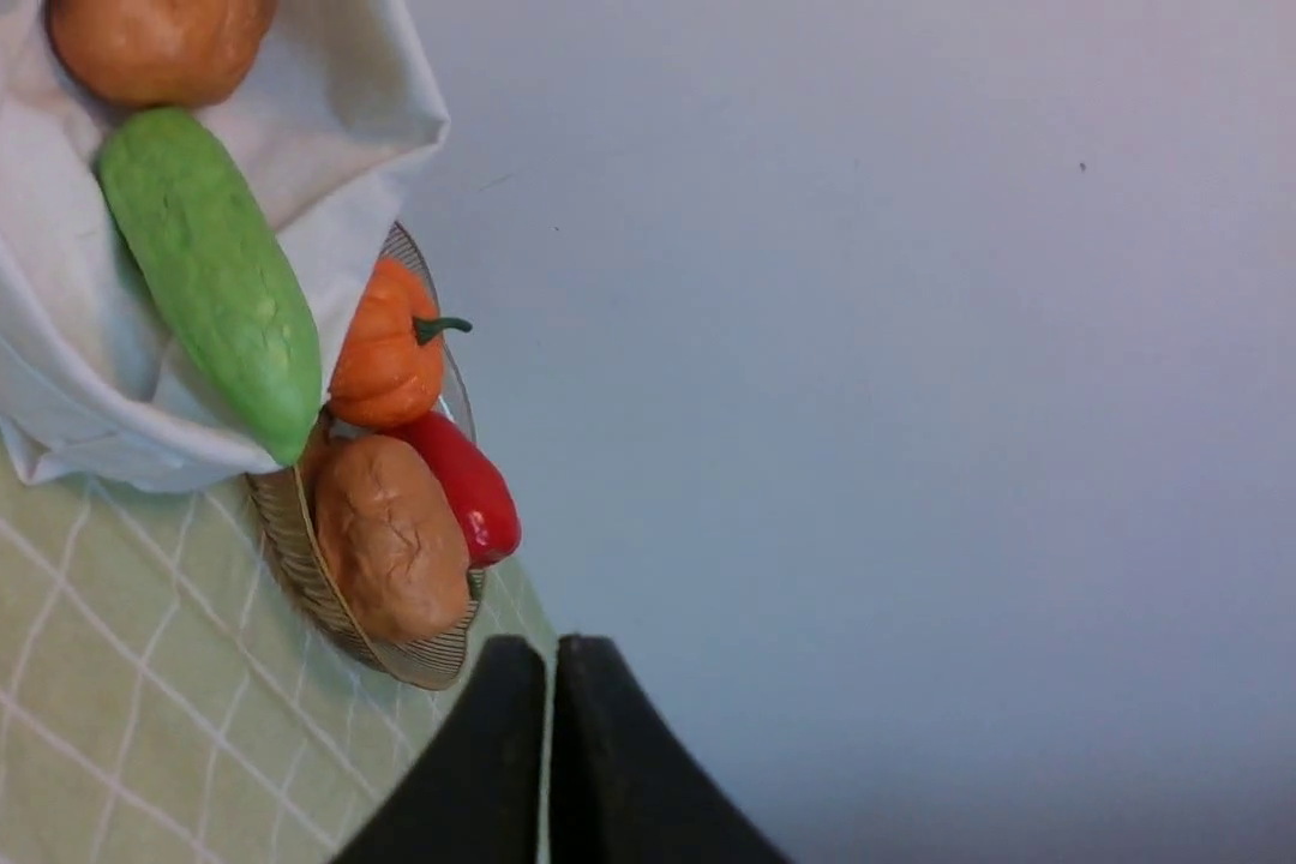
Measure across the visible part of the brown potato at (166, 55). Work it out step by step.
Real span ≈ 6.2 cm
Opposite edges: (57, 55), (255, 55)
Apparent span = 255 − 57 = 198 px
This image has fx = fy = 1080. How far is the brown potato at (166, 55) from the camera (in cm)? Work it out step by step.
Depth = focal length × real span / apparent span = 1080 × 6.2 / 198 = 33.8 cm
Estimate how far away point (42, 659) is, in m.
0.303
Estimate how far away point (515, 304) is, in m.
0.673
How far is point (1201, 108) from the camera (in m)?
0.557
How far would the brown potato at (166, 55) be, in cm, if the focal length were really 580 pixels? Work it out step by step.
Depth = focal length × real span / apparent span = 580 × 6.2 / 198 = 18.2 cm
